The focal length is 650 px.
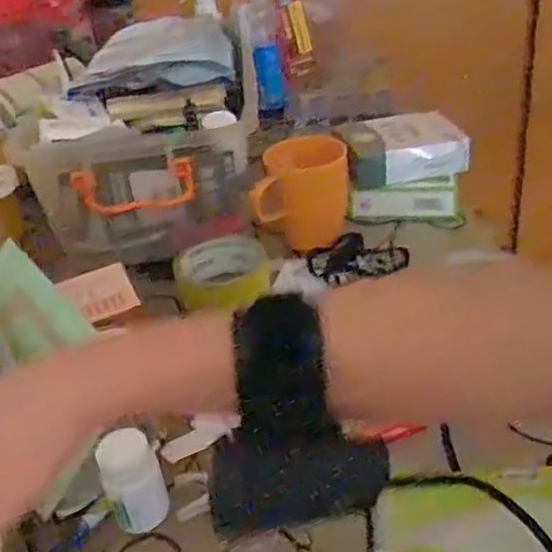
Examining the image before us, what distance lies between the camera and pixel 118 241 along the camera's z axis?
672 millimetres

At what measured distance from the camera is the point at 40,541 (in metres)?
0.419

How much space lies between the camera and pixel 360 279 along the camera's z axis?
0.635m

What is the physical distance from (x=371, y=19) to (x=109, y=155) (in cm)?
69.7

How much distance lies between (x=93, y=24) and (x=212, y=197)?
705mm

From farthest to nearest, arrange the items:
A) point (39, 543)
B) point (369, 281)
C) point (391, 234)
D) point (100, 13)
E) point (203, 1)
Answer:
point (100, 13) → point (203, 1) → point (391, 234) → point (369, 281) → point (39, 543)

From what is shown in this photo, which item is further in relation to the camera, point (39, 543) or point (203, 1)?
point (203, 1)

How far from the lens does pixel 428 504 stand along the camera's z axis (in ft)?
1.115

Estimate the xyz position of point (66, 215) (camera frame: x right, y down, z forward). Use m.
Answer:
(-0.211, -0.062, 0.661)

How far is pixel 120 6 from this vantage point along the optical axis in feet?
3.894

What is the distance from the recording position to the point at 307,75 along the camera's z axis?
45.26 inches

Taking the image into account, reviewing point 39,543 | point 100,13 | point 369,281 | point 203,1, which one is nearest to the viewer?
point 39,543

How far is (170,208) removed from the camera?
2.146 ft

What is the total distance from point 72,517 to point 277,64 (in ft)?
2.633

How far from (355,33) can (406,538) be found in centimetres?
100.1

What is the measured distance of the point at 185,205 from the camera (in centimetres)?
65.5

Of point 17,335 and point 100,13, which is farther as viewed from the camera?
point 100,13

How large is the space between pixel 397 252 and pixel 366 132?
15.4cm

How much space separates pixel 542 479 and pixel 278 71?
833 millimetres

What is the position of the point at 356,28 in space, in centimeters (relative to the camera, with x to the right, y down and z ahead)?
(14.3, -44.1, 115.9)

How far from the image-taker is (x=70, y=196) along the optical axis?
646 mm

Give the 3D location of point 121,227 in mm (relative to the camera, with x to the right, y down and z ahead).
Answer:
(-157, -50, 663)

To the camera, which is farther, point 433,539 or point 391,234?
point 391,234
